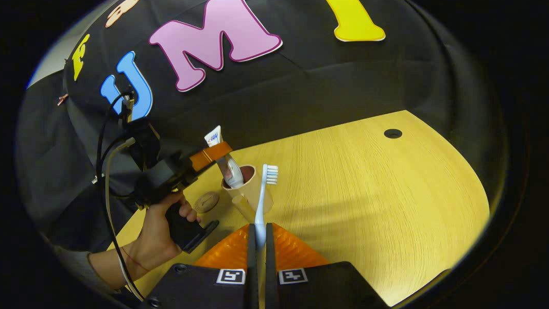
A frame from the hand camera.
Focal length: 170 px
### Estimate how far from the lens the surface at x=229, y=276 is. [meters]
0.059

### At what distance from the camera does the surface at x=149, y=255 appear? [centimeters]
12.9

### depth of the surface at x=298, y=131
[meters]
0.562

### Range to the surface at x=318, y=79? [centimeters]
41.0

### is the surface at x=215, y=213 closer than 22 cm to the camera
No

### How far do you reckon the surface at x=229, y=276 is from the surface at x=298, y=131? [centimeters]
53.8

